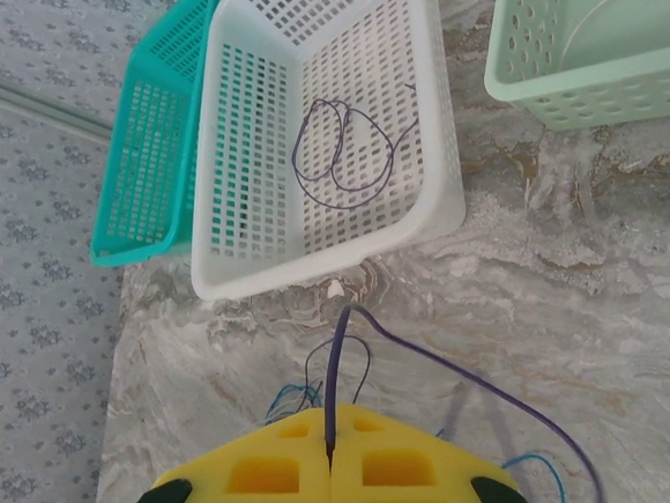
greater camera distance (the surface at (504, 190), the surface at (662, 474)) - the surface at (504, 190)
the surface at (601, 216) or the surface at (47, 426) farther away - the surface at (47, 426)
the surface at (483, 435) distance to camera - 30 cm
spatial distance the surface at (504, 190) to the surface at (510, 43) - 10 cm
